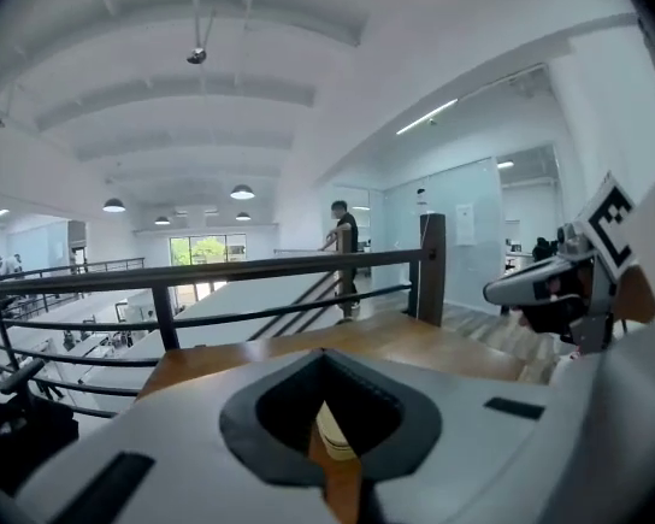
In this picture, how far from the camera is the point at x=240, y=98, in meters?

I'd estimate 2.39 m.

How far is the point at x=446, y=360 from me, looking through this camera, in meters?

Its depth is about 0.45 m.

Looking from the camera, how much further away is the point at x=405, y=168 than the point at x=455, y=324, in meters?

by 1.35 m

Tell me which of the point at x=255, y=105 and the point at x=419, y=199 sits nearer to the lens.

Looks like the point at x=419, y=199.

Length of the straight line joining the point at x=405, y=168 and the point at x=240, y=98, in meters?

I get 3.59 m.

